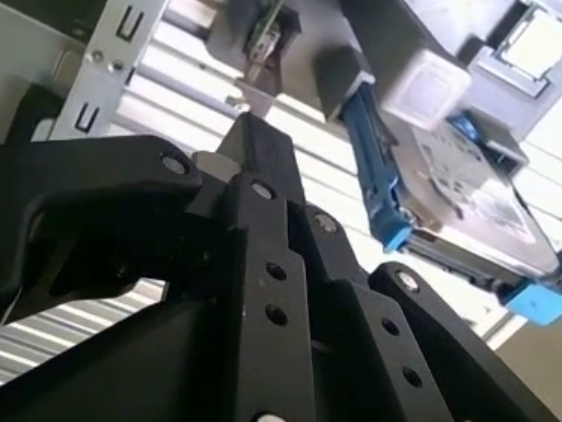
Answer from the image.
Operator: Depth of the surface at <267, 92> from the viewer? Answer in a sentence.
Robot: The range from the camera to the surface at <267, 92> is 9.8 inches.
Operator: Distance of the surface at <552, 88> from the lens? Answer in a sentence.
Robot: The surface at <552, 88> is at a depth of 14.8 inches.
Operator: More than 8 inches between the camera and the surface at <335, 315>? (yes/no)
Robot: No
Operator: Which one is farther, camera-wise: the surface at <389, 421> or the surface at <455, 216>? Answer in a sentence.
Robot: Given the surface at <389, 421> and the surface at <455, 216>, the farther one from the lens is the surface at <455, 216>.
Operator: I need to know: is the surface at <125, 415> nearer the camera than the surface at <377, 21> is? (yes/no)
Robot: Yes
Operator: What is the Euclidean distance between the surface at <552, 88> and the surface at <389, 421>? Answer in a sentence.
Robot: As the crow flies, the surface at <552, 88> to the surface at <389, 421> is 13.8 inches.
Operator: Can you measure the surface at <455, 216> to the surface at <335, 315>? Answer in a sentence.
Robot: Going straight from the surface at <455, 216> to the surface at <335, 315> covers 7.6 inches.
